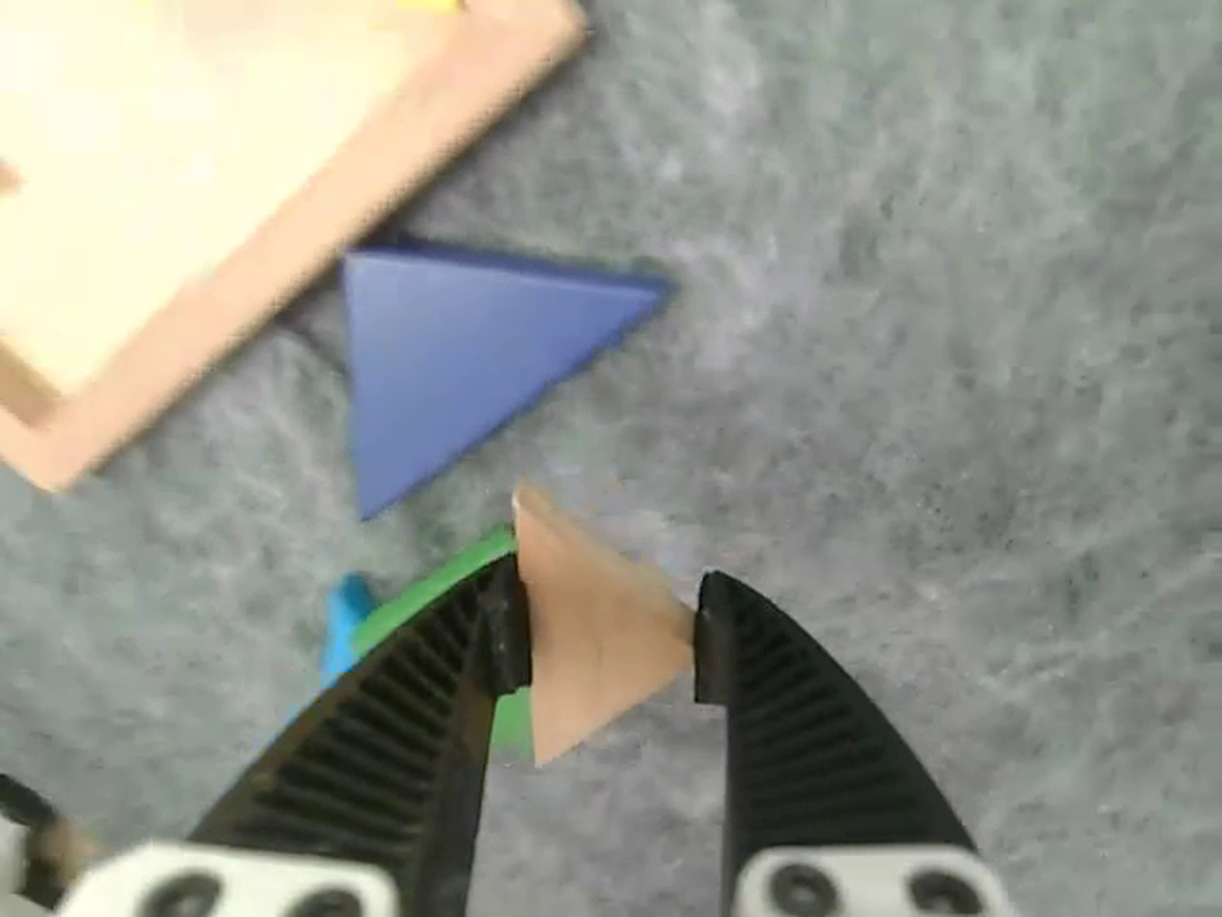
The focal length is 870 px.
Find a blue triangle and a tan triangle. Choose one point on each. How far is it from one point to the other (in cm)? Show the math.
Blue triangle: pixel (461, 335), depth ≈ 13.5 cm
Tan triangle: pixel (608, 621), depth ≈ 12.6 cm
Offset across the image ≈ 4.8 cm
Depth offset = 13.5 − 12.6 = 0.9 cm
Straight-line distance = √(offset across the image² + depth offset²) = √(4.8² + 0.9²) = 4.9 cm
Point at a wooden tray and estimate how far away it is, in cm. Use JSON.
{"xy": [197, 148], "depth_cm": 12.8}
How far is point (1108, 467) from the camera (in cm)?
14.8
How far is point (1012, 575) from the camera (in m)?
0.160
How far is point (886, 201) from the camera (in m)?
0.127
